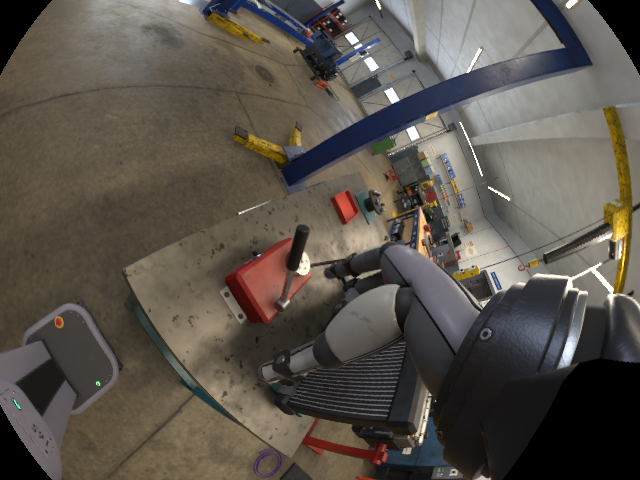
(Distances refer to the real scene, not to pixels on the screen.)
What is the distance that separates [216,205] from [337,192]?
96.0cm

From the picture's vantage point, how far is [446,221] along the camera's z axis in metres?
8.688

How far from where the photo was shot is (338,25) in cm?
702.8

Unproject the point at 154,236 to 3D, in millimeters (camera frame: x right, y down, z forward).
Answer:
(-999, -21, 1044)

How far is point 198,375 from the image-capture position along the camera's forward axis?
32.5 cm

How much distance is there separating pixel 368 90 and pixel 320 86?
521.1cm

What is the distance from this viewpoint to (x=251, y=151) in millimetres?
1968

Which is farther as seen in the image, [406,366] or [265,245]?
[265,245]

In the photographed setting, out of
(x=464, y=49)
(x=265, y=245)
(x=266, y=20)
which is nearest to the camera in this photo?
(x=265, y=245)

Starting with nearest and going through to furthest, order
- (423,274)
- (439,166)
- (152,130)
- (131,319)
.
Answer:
1. (423,274)
2. (131,319)
3. (152,130)
4. (439,166)

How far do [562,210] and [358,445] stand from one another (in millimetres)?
5076

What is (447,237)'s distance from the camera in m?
3.185

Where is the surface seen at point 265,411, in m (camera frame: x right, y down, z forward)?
(-0.133, 0.419, 0.402)

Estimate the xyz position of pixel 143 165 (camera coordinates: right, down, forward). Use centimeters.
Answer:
(-117.4, -49.6, 104.6)

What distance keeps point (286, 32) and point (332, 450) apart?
343.12 inches

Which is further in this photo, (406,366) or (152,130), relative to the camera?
(152,130)

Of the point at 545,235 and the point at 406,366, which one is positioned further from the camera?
the point at 545,235

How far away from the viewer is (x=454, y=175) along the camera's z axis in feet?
25.236

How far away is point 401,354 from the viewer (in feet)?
1.325

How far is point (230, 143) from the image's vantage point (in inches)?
69.31

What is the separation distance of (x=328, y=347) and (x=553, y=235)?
5692mm

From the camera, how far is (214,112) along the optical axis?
167.0cm

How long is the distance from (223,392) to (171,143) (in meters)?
1.659
